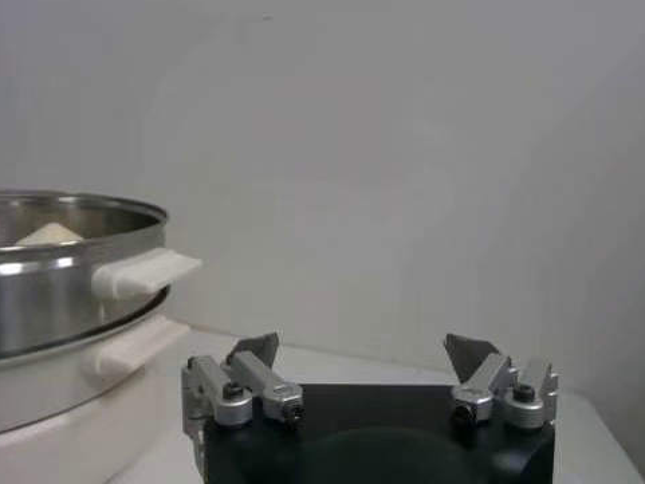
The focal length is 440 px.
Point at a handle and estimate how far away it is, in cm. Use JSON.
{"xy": [137, 275], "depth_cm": 32.1}
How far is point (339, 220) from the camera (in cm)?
62.2
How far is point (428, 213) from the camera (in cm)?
59.4
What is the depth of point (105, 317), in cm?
33.2
